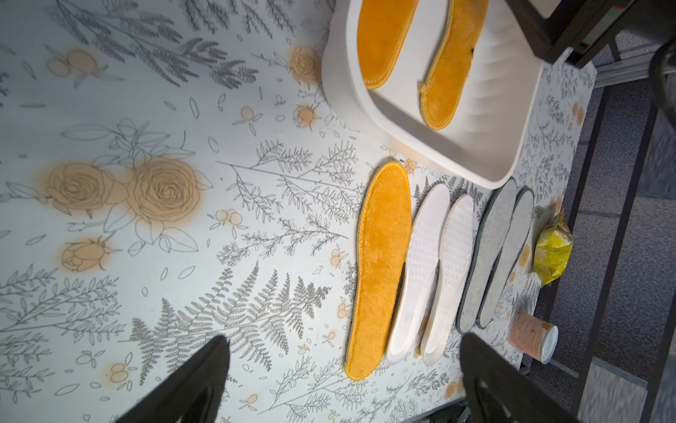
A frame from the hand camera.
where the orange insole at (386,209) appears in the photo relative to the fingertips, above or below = Above
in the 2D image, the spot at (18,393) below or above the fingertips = Below
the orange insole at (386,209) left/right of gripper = Right
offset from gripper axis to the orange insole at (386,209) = Right: 5.0 cm and down: 3.0 cm
